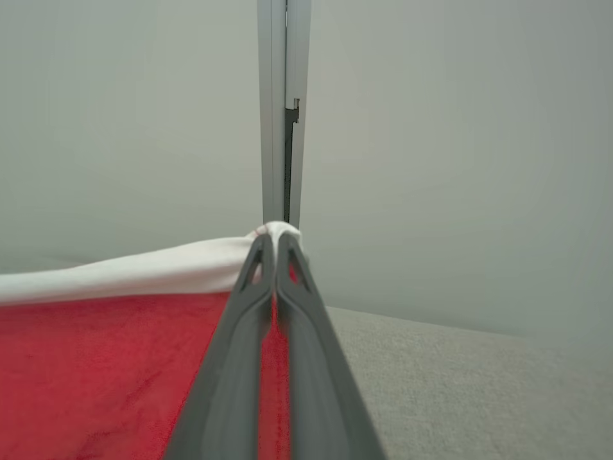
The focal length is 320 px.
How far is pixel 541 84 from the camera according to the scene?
39.3 cm

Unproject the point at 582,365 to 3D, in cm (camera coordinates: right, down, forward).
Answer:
(22.2, 10.9, 26.3)

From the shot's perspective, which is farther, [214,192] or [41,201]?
[41,201]

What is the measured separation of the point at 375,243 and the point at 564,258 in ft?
0.89

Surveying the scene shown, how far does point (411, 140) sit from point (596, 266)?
12.99 inches

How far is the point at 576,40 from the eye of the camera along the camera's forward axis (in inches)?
14.40

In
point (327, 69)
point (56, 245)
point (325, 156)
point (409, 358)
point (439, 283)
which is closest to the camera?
point (409, 358)

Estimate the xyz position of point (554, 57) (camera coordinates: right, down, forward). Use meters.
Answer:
(0.290, -0.202, 0.378)

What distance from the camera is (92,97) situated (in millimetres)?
484

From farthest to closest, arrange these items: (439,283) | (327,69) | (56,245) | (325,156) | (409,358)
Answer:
(56,245)
(439,283)
(325,156)
(327,69)
(409,358)

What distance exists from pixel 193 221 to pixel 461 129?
448mm

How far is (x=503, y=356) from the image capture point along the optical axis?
0.26 meters

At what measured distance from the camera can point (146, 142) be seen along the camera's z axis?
1.661 ft

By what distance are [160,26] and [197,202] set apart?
0.885 feet

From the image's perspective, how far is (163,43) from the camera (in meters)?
0.43

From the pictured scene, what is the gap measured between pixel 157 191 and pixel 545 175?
596 millimetres

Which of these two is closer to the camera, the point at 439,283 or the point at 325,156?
the point at 325,156

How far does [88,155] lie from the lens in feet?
1.76

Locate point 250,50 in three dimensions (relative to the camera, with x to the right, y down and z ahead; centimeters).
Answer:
(-7.7, -24.7, 42.1)

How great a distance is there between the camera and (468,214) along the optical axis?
1.582 feet

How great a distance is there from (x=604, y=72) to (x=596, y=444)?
1.306 feet

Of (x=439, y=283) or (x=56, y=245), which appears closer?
(x=439, y=283)

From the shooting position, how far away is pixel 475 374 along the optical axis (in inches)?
9.61
